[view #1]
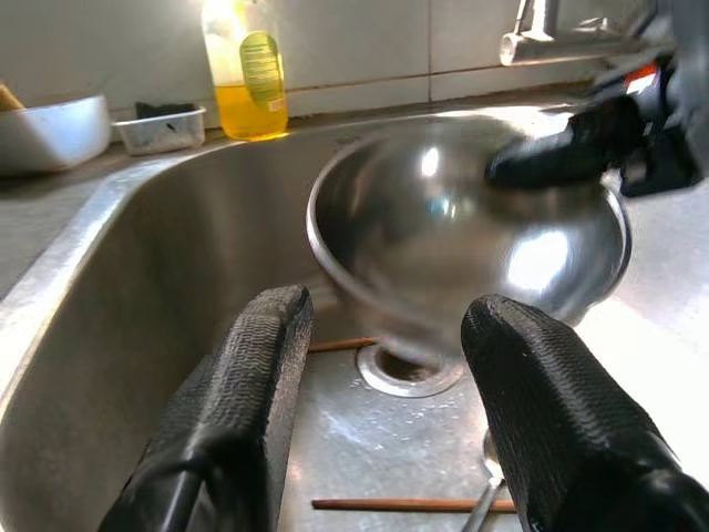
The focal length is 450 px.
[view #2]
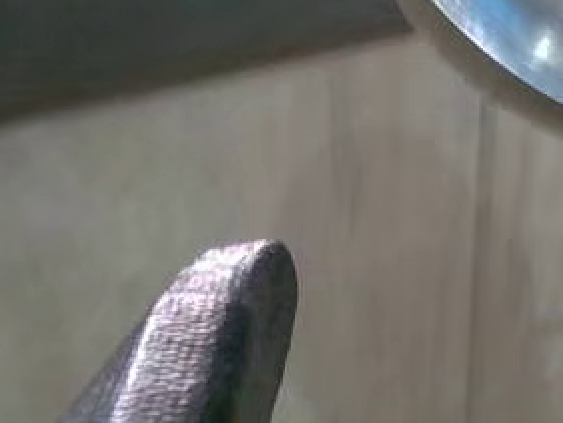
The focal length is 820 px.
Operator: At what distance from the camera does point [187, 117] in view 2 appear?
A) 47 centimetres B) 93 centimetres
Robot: A
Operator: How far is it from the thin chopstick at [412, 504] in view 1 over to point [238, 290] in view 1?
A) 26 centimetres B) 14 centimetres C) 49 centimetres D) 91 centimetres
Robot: A
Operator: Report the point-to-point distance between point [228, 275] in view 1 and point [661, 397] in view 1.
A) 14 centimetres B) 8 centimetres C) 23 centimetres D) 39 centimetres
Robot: D
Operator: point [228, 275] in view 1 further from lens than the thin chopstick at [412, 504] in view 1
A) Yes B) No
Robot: A
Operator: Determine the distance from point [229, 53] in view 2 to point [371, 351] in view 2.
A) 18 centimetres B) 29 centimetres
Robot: B
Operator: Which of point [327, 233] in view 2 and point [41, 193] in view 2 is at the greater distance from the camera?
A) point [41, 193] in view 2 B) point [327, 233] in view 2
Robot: B
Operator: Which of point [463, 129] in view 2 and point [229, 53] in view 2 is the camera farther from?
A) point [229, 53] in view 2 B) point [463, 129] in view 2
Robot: B
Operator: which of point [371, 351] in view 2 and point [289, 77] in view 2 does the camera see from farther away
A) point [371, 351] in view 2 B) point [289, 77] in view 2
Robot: A
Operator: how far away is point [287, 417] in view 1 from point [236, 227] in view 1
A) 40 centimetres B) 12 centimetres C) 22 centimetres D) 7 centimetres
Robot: A
